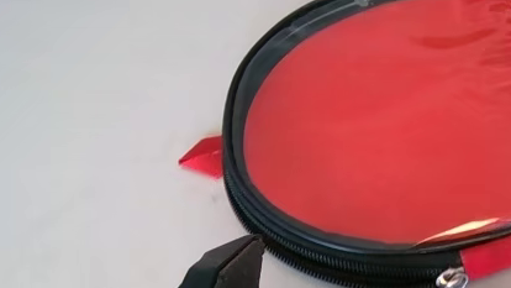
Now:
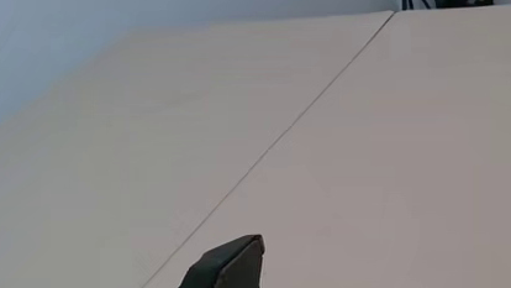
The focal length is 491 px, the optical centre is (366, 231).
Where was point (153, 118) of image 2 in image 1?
out of view
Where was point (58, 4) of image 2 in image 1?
out of view
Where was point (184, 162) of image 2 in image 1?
out of view
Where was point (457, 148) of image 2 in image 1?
out of view
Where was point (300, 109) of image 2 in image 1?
out of view
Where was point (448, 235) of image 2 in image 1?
out of view
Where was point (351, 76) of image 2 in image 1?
out of view
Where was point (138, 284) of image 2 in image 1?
out of view
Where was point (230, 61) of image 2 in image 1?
out of view
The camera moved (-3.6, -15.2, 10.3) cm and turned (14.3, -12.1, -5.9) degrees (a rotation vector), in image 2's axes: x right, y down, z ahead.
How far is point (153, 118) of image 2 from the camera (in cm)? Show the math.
Same point in image 1: out of view, so can't triangulate
Depth ≈ 60.6 cm
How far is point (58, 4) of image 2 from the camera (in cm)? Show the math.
Same point in image 1: out of view, so can't triangulate
Depth ≈ 83.6 cm
